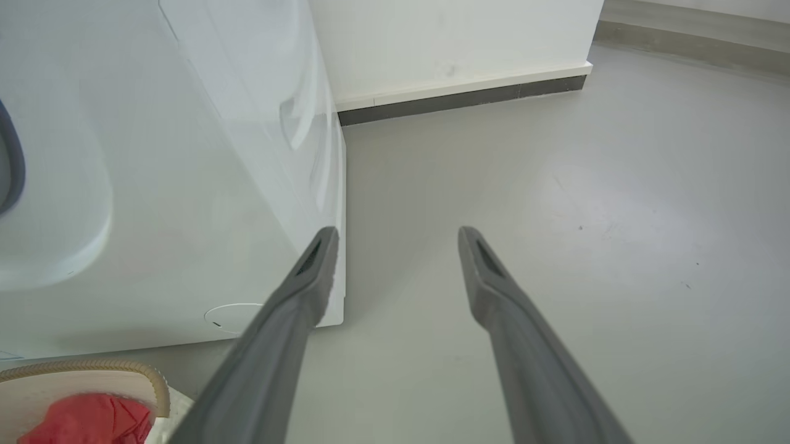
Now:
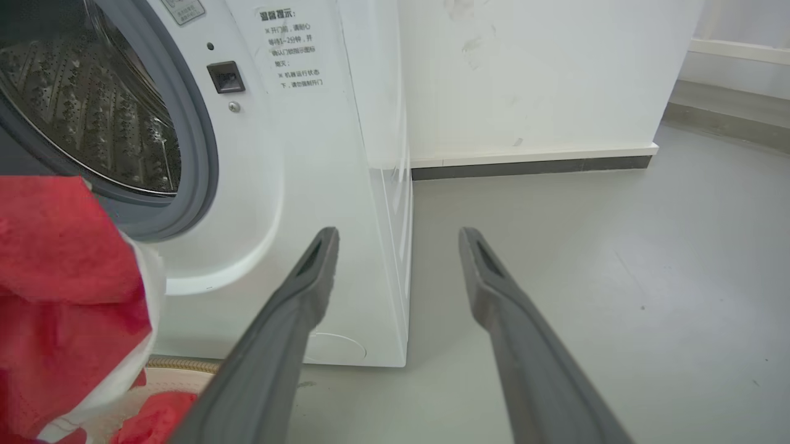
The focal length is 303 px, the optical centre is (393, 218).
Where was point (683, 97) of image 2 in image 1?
[613, 13]
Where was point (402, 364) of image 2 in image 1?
[340, 321]
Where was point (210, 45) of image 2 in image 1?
out of view
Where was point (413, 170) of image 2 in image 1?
[340, 114]
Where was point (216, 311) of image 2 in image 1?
[97, 299]
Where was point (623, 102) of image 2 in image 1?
[556, 16]
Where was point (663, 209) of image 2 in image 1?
[597, 130]
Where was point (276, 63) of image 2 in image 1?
out of view
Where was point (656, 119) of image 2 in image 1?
[588, 39]
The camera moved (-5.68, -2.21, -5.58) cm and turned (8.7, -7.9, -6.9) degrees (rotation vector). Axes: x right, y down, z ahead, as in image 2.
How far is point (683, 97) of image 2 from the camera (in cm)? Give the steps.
Same point in image 1: (613, 13)
Lens distortion: too large to triangulate
Depth ≈ 108.6 cm
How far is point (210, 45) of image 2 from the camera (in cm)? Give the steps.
Same point in image 1: out of view, so can't triangulate
Depth ≈ 21.9 cm
